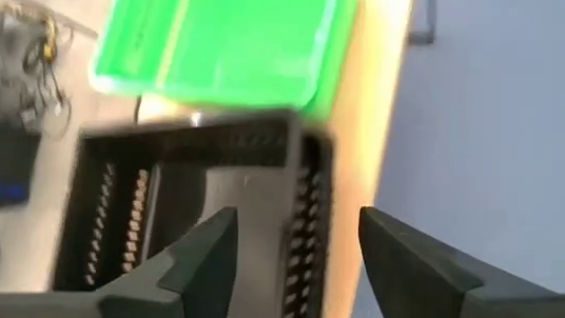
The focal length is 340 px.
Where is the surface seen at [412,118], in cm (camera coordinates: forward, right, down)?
(33.7, 12.6, -3.9)

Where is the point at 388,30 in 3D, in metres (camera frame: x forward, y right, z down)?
(0.207, 0.063, -0.077)

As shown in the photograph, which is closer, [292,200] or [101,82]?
[292,200]

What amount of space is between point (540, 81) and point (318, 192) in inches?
10.25

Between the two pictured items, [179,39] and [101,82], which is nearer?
[101,82]

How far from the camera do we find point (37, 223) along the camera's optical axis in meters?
1.844

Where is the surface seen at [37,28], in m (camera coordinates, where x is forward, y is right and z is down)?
(2.199, -1.635, -0.869)

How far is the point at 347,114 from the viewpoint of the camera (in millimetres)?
206

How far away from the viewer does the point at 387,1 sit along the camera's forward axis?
0.210 meters

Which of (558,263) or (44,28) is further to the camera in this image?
(44,28)

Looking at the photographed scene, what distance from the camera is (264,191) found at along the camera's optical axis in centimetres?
20.2

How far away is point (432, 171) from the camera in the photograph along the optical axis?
0.321 m

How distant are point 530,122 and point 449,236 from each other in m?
0.118

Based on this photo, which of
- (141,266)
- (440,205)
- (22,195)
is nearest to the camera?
(141,266)

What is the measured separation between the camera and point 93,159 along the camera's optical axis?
0.210 metres

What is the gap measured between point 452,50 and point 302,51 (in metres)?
0.191

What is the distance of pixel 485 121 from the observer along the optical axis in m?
0.310

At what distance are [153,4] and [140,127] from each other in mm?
104

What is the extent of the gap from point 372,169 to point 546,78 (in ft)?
0.703

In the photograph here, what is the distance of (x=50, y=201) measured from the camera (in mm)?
1833

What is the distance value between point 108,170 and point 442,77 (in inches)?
11.91

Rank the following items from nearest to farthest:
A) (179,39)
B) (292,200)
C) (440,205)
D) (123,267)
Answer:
(292,200)
(123,267)
(179,39)
(440,205)

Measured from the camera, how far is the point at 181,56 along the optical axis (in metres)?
0.260
